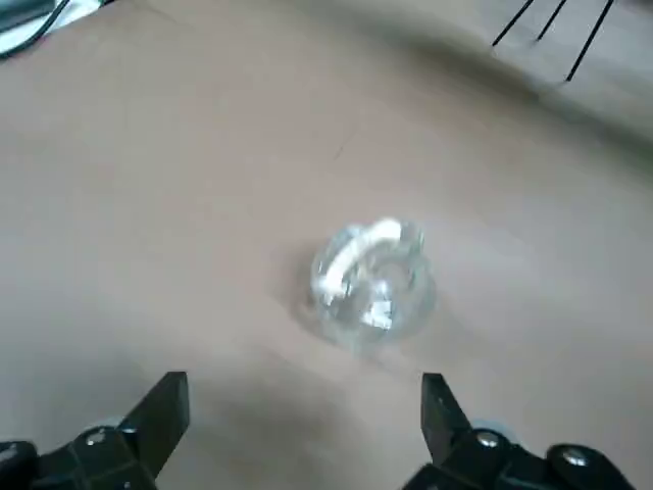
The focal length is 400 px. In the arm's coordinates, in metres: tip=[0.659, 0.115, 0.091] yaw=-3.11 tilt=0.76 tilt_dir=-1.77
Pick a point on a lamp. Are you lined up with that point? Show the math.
Lamp: pixel (372, 286)
Where the gripper would land if lowered vertically: (284, 423)
Gap right in the image ~ 0.048 m
Gap up in the image ~ 0.079 m
Image right, in the arm's axes = (cos(yaw), sin(yaw)) = (cos(-3.11), sin(-3.11)) = (-1.000, -0.032)
Image up, in the arm's axes = (-sin(yaw), cos(yaw)) = (0.032, -1.000)
Move = gap right * image right + gap up * image up = 0.048 * (-1.000, -0.032) + 0.079 * (0.032, -1.000) = (-0.045, -0.081) m
Target = tip + move = (0.659, 0.115) + (-0.045, -0.081) = (0.614, 0.034) m
Distance to move = sqrt((-0.045)**2 + (-0.081)**2) = 0.093 m
Lined up (within 0.02 m)? 0.093 >= 0.02, so no
